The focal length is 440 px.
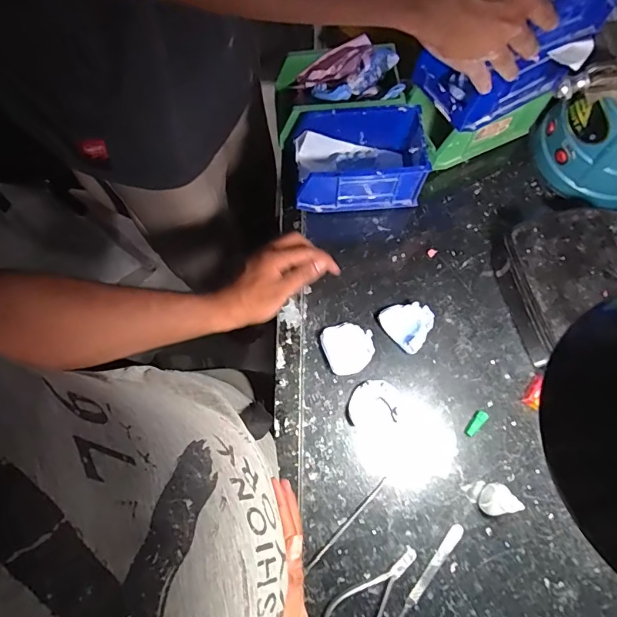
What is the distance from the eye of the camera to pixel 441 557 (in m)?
0.49

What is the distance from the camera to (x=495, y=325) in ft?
1.84

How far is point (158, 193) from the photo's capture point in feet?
2.03

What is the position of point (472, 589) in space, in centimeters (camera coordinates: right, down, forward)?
(17.8, 30.4, 48.0)

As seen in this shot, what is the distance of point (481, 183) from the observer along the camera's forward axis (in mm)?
618

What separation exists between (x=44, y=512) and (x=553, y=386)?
0.724 ft

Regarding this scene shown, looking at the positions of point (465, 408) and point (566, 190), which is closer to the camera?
point (465, 408)

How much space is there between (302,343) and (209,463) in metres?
0.29

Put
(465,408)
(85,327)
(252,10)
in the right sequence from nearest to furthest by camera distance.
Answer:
(252,10)
(85,327)
(465,408)

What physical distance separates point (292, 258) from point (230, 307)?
0.293 ft

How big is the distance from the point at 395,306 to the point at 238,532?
1.151 feet

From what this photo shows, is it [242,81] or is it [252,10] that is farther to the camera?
[242,81]

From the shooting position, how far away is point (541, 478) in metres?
0.51

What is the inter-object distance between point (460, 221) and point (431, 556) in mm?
416

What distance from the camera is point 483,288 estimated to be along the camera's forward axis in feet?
1.90

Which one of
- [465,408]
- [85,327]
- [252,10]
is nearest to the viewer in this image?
[252,10]

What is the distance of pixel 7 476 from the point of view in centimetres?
15.4

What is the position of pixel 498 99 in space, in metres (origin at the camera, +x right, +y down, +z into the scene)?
(0.223, -0.245, 0.519)

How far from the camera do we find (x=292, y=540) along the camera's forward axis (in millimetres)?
357

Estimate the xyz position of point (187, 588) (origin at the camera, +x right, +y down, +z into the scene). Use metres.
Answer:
(-0.060, 0.139, 0.219)

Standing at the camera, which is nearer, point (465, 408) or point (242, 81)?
point (465, 408)

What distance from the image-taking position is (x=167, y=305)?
45.3 centimetres

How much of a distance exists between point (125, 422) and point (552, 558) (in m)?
0.49
